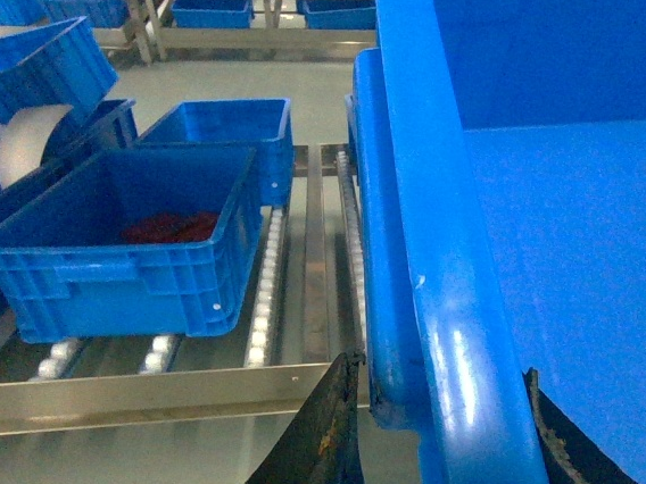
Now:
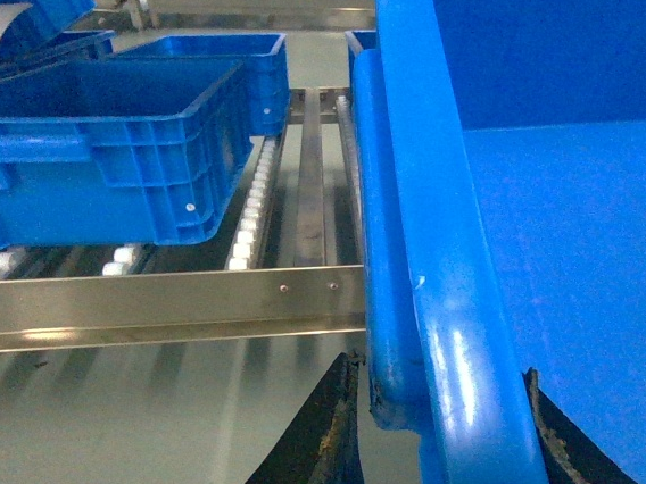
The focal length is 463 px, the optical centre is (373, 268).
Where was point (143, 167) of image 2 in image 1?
[180, 280]
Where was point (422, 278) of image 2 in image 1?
moved
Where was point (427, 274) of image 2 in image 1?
moved
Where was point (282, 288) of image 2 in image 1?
[294, 378]
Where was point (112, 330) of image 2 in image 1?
[152, 409]
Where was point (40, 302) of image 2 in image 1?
[96, 392]
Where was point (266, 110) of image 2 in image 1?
[274, 184]
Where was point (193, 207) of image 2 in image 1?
[219, 306]
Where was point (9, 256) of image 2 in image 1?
[67, 345]
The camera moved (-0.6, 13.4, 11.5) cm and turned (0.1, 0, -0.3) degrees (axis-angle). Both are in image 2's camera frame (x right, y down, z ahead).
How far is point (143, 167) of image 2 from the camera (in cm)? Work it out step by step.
In image 1: (180, 280)
Lens distortion: small
With the camera's turn undone = (180, 280) rotated by (-0.1, 0, 0.3) degrees = (180, 280)
Disparity in y = 280 - 167 = 113 px
Pixels from centre = 280 - 268 = 12 px
Depth = (focal length * move down - pixels from centre * move ahead) / disparity = (463 * 13.4 - 12 * 11.5) / 113 = (6204.2 - 138) / 113 = 6066.2 / 113 = 53.7 cm
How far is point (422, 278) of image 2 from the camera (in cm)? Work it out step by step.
In image 1: it moved, so can't triangulate
Estimated depth ≈ 8.0 cm
